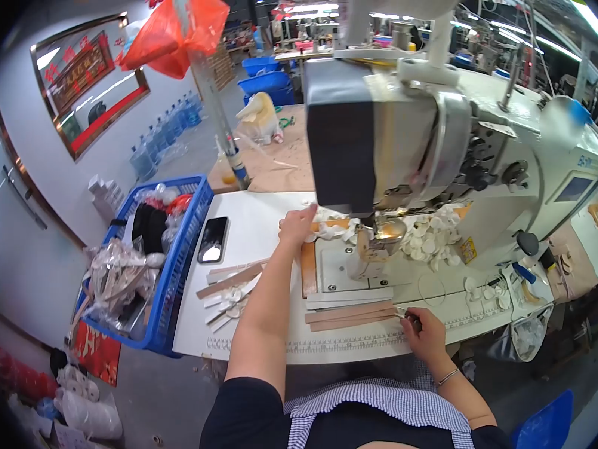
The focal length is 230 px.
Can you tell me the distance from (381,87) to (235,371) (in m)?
0.376

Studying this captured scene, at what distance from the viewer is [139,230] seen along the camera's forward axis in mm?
599

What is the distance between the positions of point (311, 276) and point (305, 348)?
0.531 feet

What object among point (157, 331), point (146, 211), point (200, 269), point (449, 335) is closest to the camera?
point (449, 335)

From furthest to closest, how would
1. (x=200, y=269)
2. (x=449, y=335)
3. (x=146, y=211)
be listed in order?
(x=146, y=211)
(x=200, y=269)
(x=449, y=335)

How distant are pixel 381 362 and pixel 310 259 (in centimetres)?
36.5

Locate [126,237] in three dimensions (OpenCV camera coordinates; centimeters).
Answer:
(-66.9, 4.7, 70.5)

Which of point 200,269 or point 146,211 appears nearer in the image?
point 200,269

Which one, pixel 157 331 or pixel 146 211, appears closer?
pixel 157 331

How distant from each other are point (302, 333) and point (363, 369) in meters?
0.266

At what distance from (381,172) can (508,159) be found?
141 mm

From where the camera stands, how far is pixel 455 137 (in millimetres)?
132

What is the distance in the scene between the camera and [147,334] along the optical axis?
40.9 centimetres

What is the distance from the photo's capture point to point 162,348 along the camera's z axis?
446mm

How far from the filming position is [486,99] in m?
0.127

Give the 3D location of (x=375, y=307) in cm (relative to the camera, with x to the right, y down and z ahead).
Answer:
(15.9, 17.3, 43.8)

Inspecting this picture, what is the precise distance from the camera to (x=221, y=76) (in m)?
4.171

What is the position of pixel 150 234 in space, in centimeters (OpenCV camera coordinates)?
(-47.1, 2.8, 61.6)

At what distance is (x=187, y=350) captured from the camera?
16.81 inches

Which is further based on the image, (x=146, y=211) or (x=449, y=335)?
(x=146, y=211)

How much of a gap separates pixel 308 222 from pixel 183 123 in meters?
3.543

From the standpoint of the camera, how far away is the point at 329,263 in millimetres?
504

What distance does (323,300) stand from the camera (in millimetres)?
466
